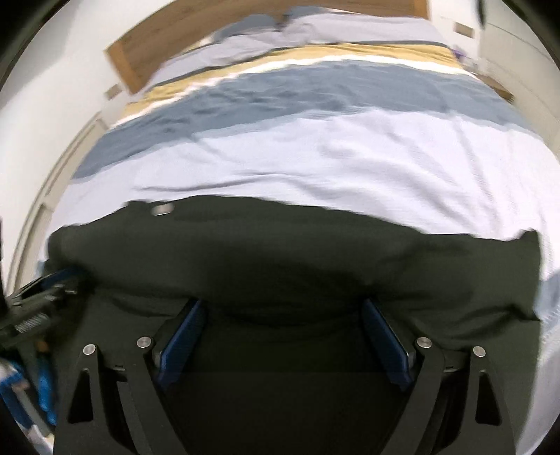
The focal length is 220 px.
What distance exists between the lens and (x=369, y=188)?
23.7 centimetres

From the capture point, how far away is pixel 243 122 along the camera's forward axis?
0.363 meters

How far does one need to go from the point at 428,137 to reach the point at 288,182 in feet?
0.787

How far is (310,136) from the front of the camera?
301 millimetres

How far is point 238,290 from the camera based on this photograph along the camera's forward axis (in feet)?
0.362

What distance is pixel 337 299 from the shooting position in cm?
11.1

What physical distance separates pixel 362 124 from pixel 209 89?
0.509 metres

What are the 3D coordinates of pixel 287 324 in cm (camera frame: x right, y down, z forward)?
(0.1, 4.6, 11.0)

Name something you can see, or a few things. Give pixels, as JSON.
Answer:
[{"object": "small metal snap", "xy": [162, 209]}, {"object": "wooden headboard", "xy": [140, 60]}]

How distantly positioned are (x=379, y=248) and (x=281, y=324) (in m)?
0.067

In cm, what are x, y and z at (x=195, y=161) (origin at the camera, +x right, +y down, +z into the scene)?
(-15.4, -13.3, 33.5)

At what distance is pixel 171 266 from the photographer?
0.113m

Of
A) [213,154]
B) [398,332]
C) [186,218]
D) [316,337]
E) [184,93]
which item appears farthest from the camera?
[184,93]

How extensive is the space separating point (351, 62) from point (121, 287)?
71.3 centimetres

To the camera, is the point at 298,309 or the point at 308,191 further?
the point at 308,191

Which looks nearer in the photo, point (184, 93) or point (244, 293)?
point (244, 293)

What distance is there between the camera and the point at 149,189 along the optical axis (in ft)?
1.104

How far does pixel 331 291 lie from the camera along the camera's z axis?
0.360ft
